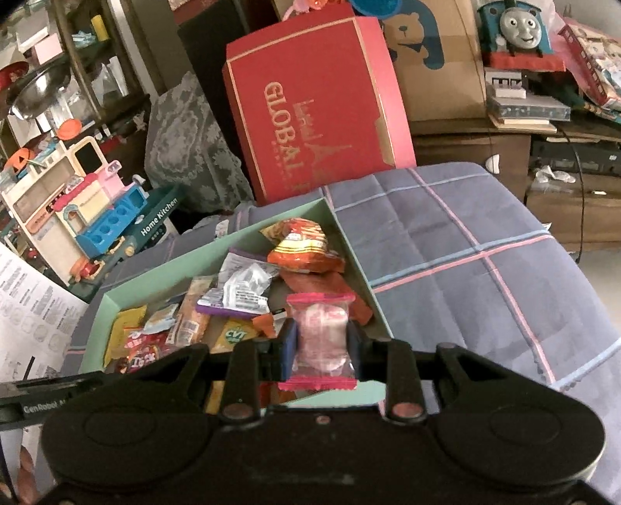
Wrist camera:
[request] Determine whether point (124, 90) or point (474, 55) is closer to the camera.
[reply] point (474, 55)
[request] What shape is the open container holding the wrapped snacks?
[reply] Rectangular
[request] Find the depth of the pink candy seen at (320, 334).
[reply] 0.130 meters
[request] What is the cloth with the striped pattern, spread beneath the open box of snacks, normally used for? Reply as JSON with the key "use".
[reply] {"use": "covering and protecting a surface such as a table or bed"}
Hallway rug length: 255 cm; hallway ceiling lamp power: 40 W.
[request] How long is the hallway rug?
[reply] 255 cm
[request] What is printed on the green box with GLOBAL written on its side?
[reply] The box marked GLOBAL is red, not green; it also has a tower design.
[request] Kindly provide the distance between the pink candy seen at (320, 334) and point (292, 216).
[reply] 0.250 meters
